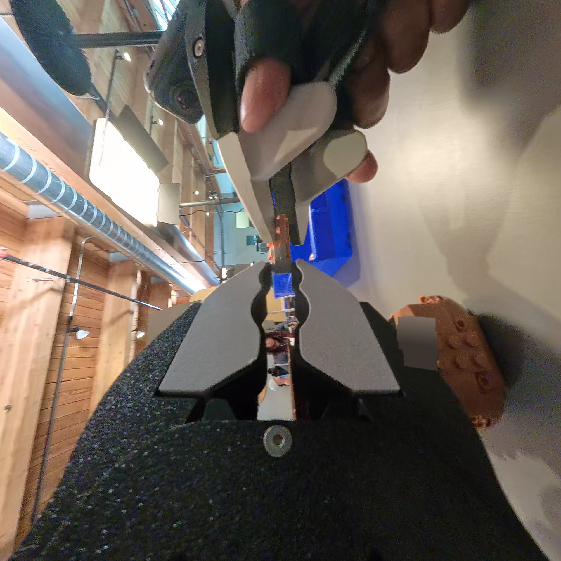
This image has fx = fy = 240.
- Find the depth of the point at (x=293, y=178).
- 0.15 m
- Find the depth of the point at (x=202, y=92).
- 0.11 m
- Find the depth of the point at (x=114, y=343).
- 3.29 m
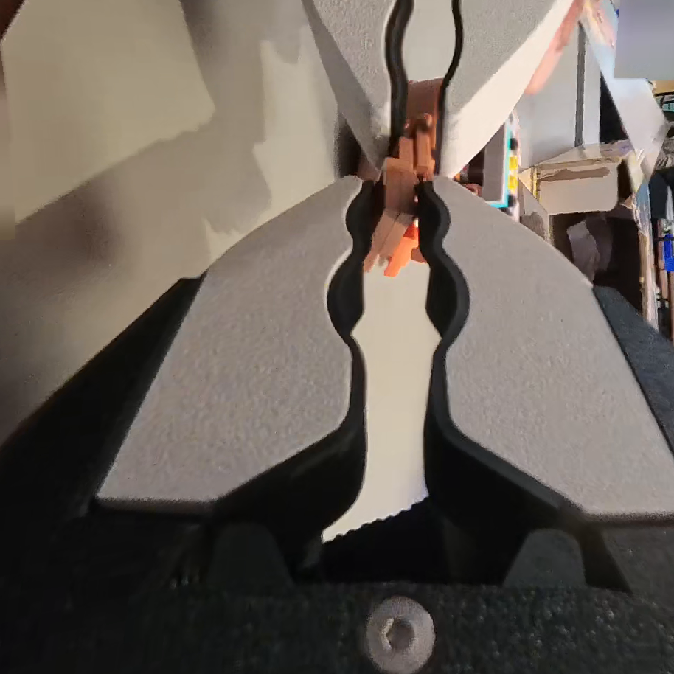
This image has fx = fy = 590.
- Find the depth of the point at (x=488, y=11).
- 0.12 m
- Find the depth of the point at (x=315, y=113).
- 0.20 m
- Find the depth of the point at (x=100, y=19).
- 0.13 m
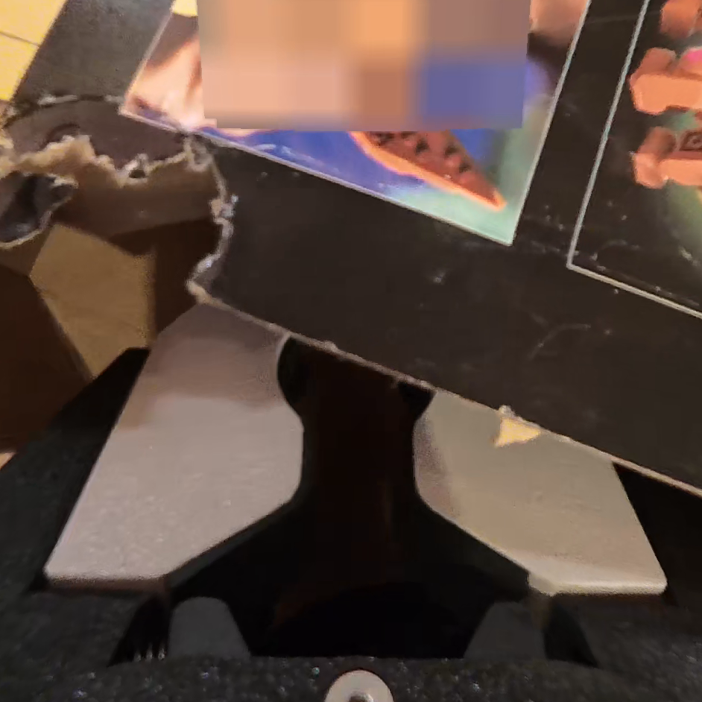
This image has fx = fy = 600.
- Find the depth of the point at (x=62, y=557).
- 0.07 m
- Find the depth of the point at (x=674, y=340).
- 0.06 m
- Find the depth of the point at (x=142, y=311).
- 0.14 m
